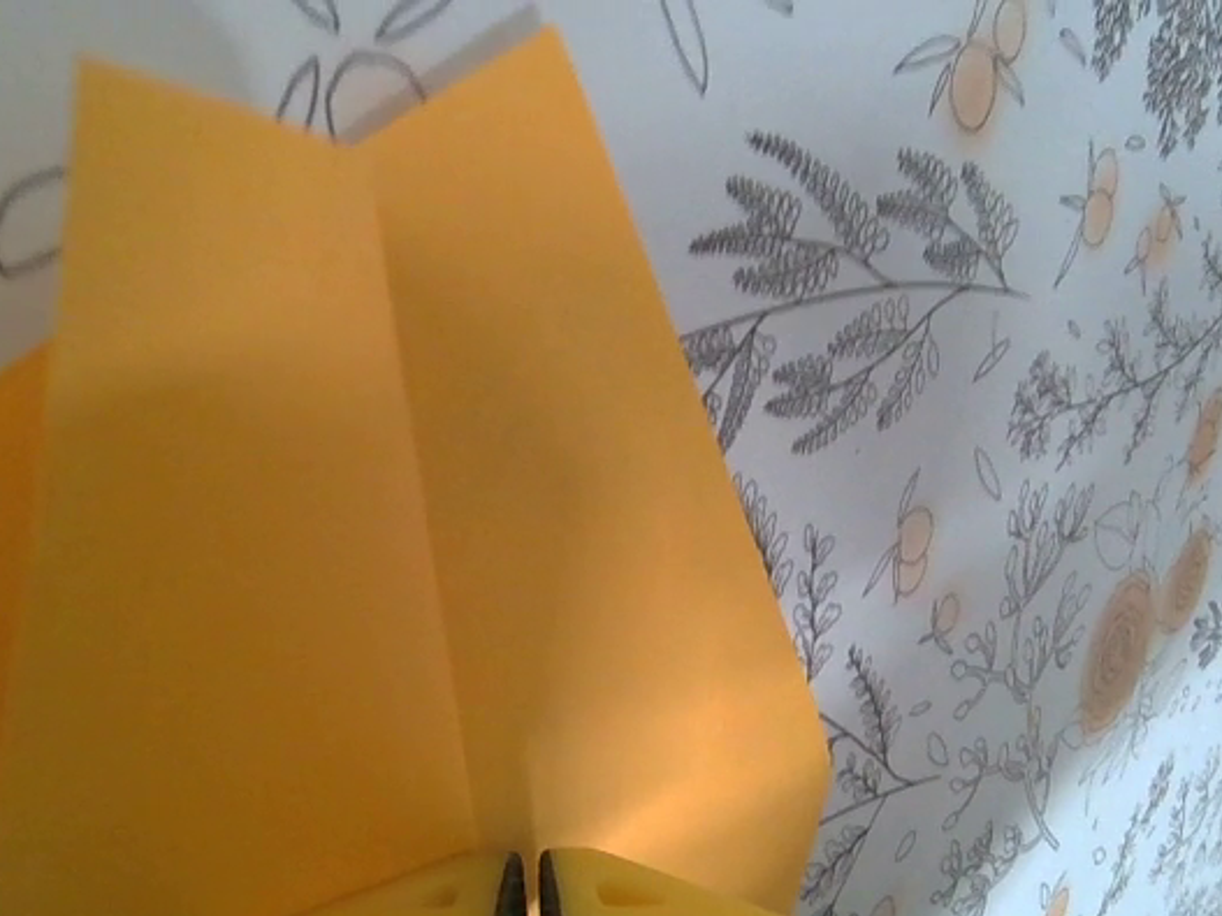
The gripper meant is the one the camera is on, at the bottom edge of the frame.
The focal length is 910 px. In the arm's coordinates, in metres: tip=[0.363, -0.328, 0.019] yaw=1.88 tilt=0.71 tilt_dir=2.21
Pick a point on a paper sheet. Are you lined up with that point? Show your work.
Paper sheet: pixel (342, 580)
Going straight down, the gripper lands at: (521, 883)
Error right in the picture: about -0.020 m
Error up in the picture: about 0.037 m
Picture right, in the arm's axes = (cos(yaw), sin(yaw)) = (cos(1.88), sin(1.88)) = (-0.304, 0.953)
Picture up, in the arm's axes = (-sin(yaw), cos(yaw)) = (-0.953, -0.304)
Move = error right * picture right + error up * picture up = -0.020 * (-0.304, 0.953) + 0.037 * (-0.953, -0.304) = (-0.029, -0.030) m
Target = tip + move = (0.363, -0.328) + (-0.029, -0.030) = (0.334, -0.358) m
Length of the move = sqrt((-0.029)^2 + (-0.030)^2) = 0.042 m
Lined up (within 0.02 m)? 0.042 >= 0.02, so no
